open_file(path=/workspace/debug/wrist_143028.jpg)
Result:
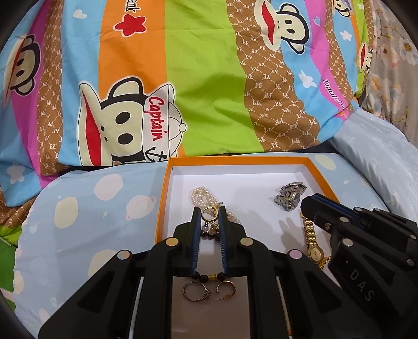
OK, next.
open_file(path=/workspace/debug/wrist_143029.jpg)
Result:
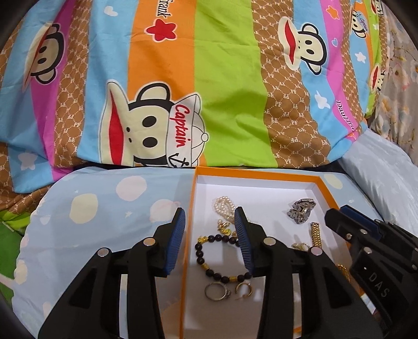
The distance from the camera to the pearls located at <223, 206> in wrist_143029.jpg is 19.7 centimetres.
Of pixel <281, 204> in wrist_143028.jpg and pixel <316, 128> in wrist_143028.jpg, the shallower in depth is pixel <281, 204> in wrist_143028.jpg.
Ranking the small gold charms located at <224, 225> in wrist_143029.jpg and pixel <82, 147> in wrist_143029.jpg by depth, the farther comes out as pixel <82, 147> in wrist_143029.jpg.
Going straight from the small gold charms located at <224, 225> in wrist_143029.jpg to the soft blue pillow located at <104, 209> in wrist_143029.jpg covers 15.8 centimetres.
